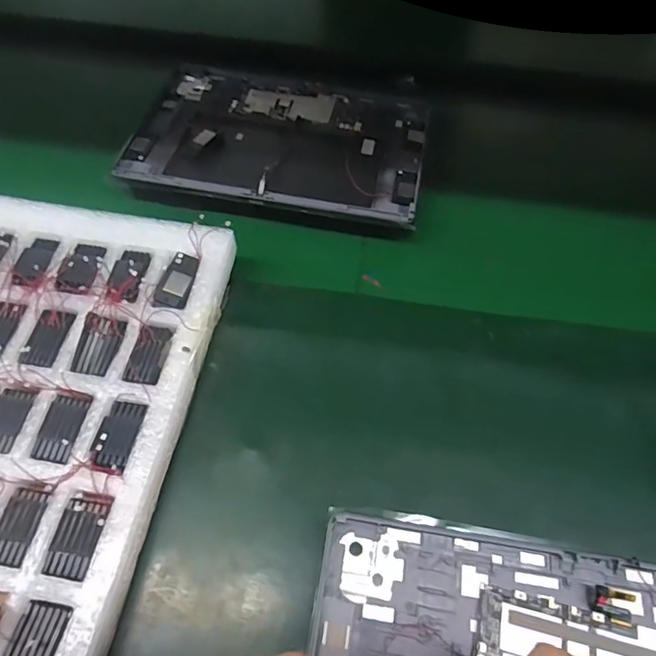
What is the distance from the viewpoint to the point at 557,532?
31.0 cm

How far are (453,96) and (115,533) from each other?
1100 millimetres

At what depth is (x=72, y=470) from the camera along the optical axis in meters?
0.282

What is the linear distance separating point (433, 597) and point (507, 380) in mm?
158

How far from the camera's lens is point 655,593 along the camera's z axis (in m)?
0.263

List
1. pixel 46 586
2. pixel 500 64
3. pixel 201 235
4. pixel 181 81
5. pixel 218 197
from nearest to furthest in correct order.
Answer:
pixel 46 586
pixel 201 235
pixel 218 197
pixel 181 81
pixel 500 64

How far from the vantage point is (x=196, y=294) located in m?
0.341

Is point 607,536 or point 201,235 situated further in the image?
point 201,235

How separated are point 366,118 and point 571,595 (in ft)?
1.319

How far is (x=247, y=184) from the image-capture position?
0.427 m

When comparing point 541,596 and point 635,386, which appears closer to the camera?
point 541,596

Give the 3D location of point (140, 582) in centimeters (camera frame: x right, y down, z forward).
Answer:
(-10.4, 14.1, 28.2)

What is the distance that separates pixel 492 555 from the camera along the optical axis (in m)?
0.272

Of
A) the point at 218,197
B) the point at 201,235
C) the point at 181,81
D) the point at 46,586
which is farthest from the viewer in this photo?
the point at 181,81

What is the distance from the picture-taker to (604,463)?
1.074 feet

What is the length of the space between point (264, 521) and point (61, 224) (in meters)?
0.256

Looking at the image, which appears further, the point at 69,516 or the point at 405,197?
the point at 405,197

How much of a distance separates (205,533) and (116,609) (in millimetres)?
56

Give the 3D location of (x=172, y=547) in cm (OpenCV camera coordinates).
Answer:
(-8.9, 12.5, 28.9)

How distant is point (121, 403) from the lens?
307 mm

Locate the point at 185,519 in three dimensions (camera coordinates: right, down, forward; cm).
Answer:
(-8.3, 11.2, 29.6)

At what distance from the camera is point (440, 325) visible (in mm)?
373

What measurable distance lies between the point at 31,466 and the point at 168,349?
0.099 meters
